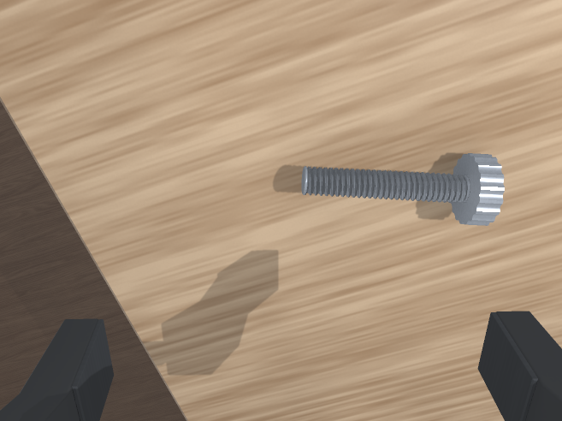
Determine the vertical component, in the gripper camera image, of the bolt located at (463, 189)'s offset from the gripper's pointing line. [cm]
0.4 cm up
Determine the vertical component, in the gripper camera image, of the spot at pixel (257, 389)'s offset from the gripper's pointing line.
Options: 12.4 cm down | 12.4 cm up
12.4 cm down
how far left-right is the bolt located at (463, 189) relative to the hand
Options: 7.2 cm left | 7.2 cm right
7.2 cm right
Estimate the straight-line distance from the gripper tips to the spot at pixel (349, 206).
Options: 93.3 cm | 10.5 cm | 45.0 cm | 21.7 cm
10.5 cm
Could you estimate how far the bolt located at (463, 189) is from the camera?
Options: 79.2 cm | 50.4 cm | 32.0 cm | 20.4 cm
20.4 cm
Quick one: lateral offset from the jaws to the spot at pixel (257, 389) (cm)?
0.9 cm left
